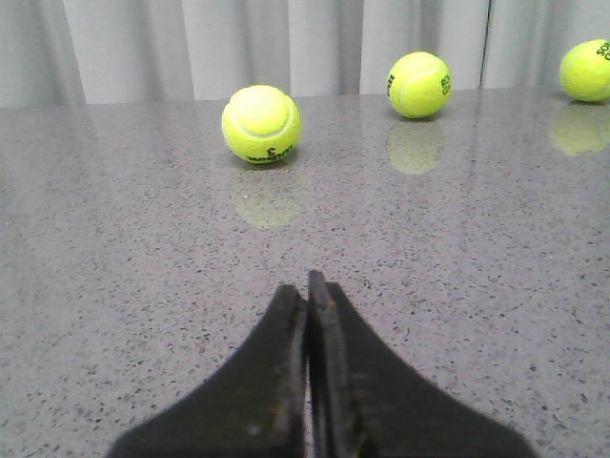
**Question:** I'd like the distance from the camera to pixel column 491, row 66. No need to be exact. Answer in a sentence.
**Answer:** Its depth is about 61 cm.

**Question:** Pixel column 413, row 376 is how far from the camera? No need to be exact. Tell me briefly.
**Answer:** 8 cm.

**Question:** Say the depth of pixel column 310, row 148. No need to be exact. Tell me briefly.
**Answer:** Roughly 45 cm from the viewpoint.

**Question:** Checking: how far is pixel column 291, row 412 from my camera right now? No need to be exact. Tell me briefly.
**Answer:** 7 cm, roughly.

